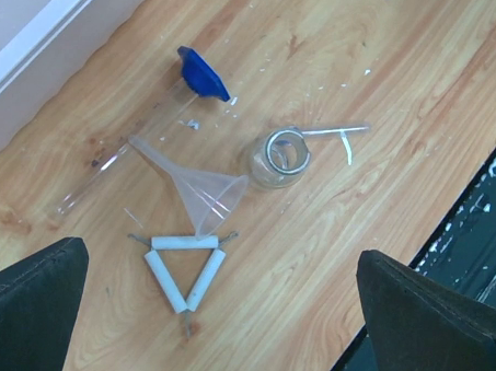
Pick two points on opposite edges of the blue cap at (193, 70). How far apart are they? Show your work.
Real size: about 5.3 cm
Edge pixels: (176, 51), (219, 100)
Size in pixels = sqrt((219 - 176)^2 + (100 - 51)^2) = 65 px
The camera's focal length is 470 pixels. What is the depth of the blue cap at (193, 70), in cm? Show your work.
Depth = focal length * real size / size in pixels = 470 * 5.3 / 65 = 38.3 cm
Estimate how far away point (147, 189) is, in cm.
39.8
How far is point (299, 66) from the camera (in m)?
0.421
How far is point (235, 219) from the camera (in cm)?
40.5
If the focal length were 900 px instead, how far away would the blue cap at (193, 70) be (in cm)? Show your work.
Depth = focal length * real size / size in pixels = 900 * 5.3 / 65 = 73.4 cm
